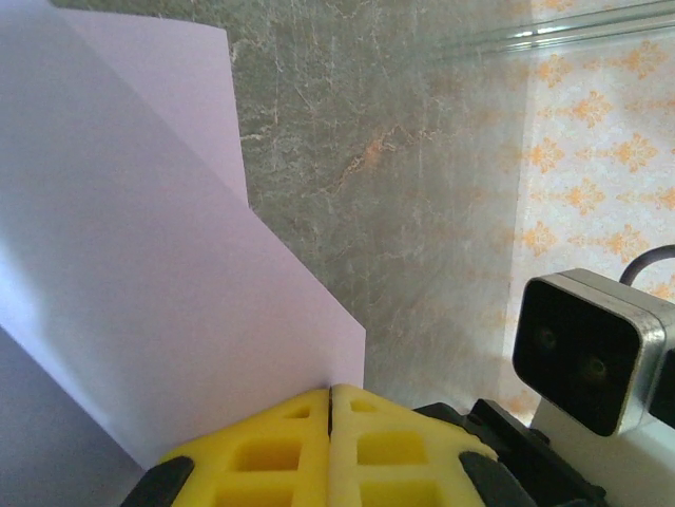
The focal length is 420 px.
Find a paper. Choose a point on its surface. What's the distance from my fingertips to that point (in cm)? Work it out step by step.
Where the fingertips would meet: pixel (337, 408), depth: about 9.4 cm
Paper: pixel (151, 293), depth: about 6.0 cm
Forward = object depth - fingertip depth = 6.0 - 9.4 = -3.4 cm
Right of the fingertips: about -2.8 cm
Down from the fingertips: about -2.9 cm
Straight-line distance = sqrt(forward^2 + right^2 + down^2) = sqrt((-3.4)^2 + (-2.8)^2 + (-2.9)^2) = 5.3 cm
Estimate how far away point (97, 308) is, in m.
0.055
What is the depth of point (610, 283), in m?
0.136
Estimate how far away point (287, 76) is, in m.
0.115
